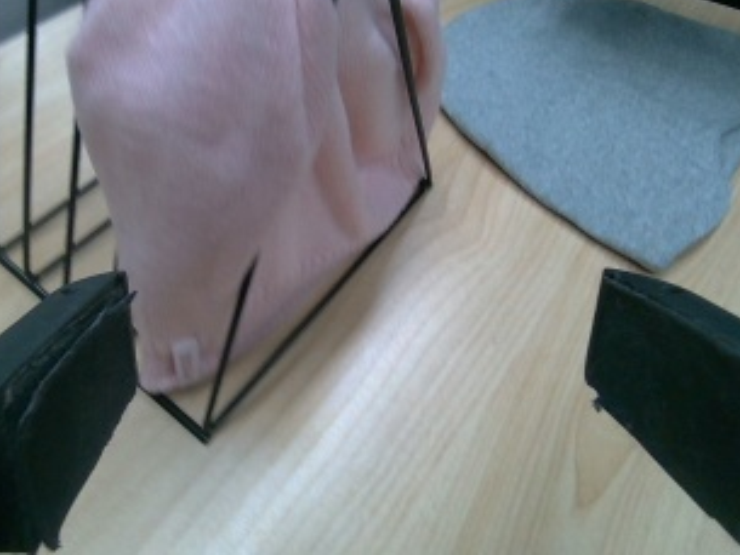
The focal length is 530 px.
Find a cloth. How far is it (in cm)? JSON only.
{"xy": [615, 100], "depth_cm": 36.0}
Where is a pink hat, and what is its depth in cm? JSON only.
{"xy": [241, 90], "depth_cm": 13.1}
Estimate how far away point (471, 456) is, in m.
0.22
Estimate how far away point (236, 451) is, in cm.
22.5
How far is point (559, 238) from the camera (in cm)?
29.2
